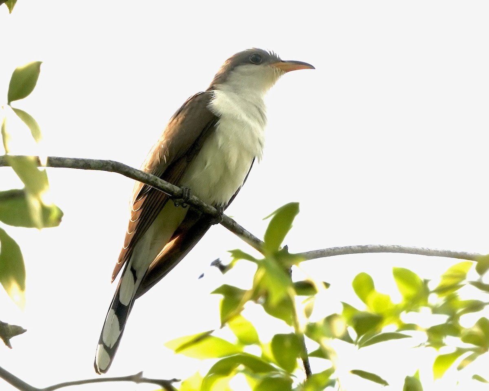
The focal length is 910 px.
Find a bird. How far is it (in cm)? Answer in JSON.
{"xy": [199, 170], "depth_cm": 64.3}
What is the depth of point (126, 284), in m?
0.636
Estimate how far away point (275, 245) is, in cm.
32.0
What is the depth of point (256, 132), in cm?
66.6
